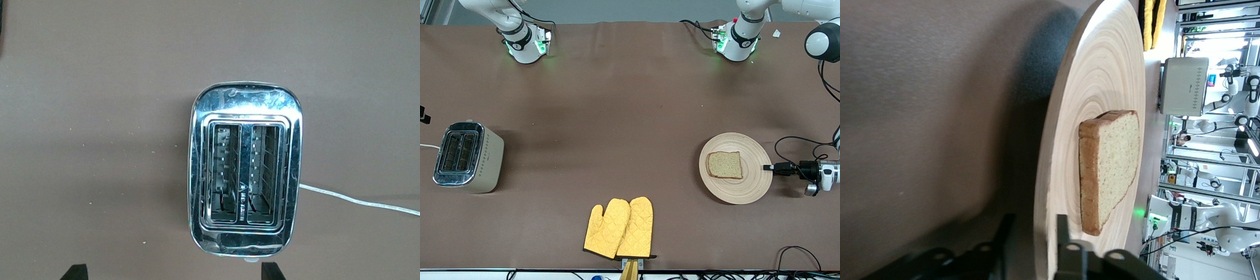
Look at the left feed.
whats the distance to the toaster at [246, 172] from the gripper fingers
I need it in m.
0.264
